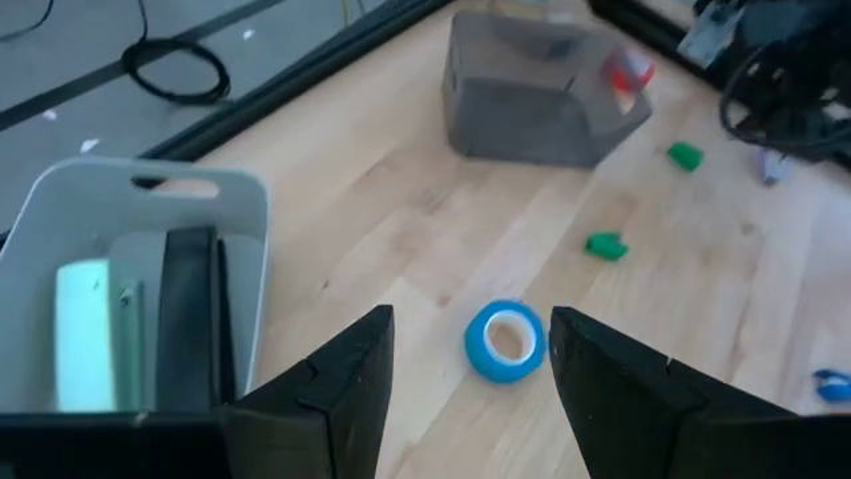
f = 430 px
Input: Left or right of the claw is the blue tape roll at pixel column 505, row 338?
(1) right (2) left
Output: 1
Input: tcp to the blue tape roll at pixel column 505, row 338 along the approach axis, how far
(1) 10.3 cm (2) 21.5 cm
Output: 2
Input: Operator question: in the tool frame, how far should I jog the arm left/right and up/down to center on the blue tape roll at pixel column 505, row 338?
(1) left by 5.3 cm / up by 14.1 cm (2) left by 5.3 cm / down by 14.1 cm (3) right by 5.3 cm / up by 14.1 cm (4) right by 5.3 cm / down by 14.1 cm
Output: 4
